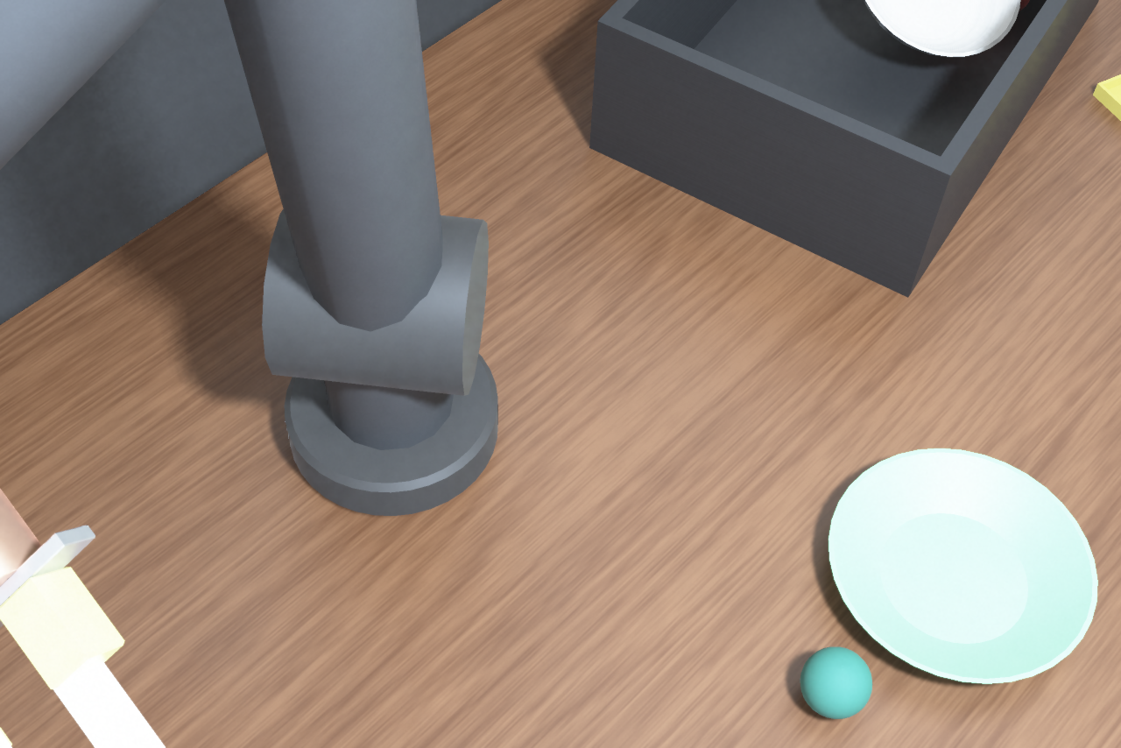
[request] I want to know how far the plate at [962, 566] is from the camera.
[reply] 88.5cm
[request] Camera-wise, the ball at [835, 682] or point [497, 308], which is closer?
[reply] The ball at [835, 682]
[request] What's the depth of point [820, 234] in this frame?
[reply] 102.0cm
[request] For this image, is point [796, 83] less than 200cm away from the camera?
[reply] Yes
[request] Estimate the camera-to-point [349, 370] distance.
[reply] 80.3cm
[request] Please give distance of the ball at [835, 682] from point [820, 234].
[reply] 34.7cm
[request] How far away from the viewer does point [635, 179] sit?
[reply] 107.5cm
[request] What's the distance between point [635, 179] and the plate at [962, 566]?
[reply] 37.2cm
